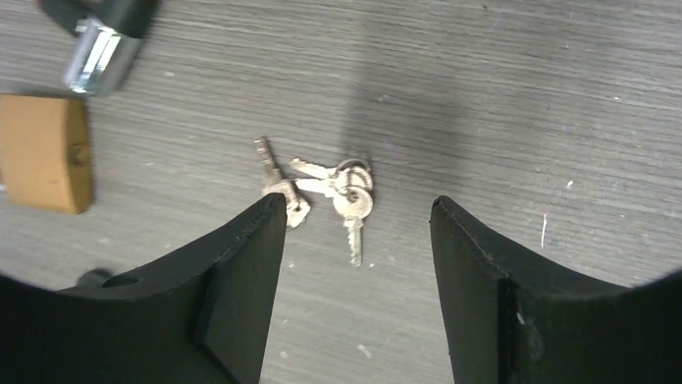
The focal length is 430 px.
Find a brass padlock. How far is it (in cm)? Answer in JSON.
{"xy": [43, 180], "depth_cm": 23.7}
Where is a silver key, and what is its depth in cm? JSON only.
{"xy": [300, 209], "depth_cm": 21.9}
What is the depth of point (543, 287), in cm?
6.9
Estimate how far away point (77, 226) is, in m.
0.260
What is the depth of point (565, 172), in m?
0.191
